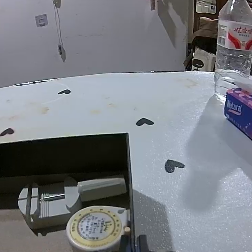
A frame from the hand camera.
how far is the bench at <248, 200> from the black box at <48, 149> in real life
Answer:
roughly 214 mm
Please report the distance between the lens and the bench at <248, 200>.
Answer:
roughly 238 mm
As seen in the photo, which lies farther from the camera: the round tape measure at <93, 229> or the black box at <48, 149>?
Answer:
the black box
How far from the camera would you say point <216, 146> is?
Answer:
roughly 330 mm
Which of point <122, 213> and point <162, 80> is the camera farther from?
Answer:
point <162, 80>
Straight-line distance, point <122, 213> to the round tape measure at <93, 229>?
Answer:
roughly 30 mm
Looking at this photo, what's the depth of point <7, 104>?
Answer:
roughly 514 mm
